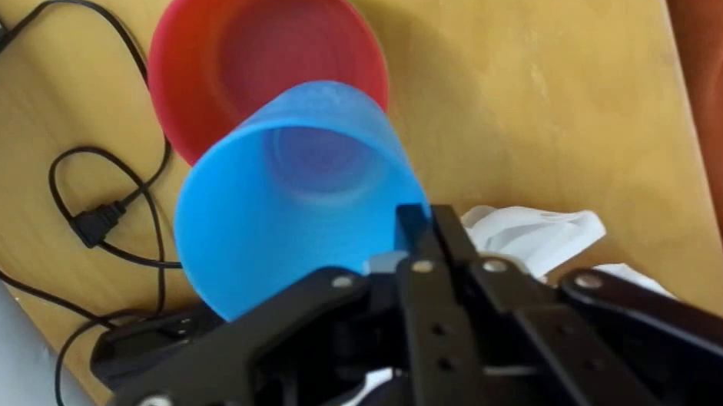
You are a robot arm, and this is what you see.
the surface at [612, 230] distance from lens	0.34 m
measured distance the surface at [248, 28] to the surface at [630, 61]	0.20 m
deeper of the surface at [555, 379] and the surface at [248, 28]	The surface at [248, 28]
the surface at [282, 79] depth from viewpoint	0.31 m
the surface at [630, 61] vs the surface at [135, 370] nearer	The surface at [630, 61]
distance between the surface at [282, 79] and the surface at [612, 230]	0.21 m
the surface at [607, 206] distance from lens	0.33 m
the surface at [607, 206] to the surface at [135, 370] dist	0.33 m
